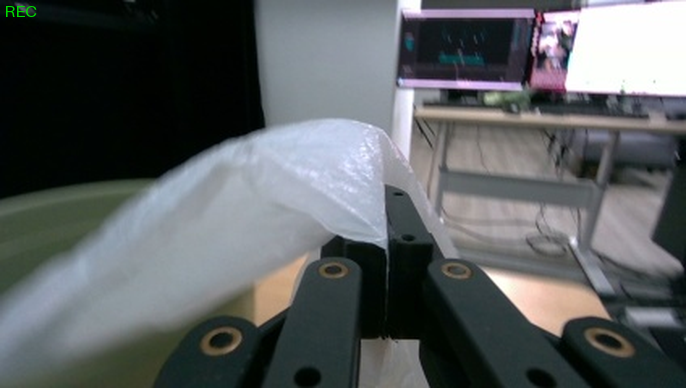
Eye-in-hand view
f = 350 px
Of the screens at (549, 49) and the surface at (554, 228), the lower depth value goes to the screens at (549, 49).
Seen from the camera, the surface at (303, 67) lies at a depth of 5.9ft.
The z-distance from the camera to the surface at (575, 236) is 6.5ft.
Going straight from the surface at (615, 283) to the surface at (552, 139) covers 9.1ft.
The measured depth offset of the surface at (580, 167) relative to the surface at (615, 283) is 4.2ft.
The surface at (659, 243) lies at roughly 5.3ft from the camera.
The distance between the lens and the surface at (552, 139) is 12.8ft.
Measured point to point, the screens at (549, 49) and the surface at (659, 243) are 3.4ft apart.
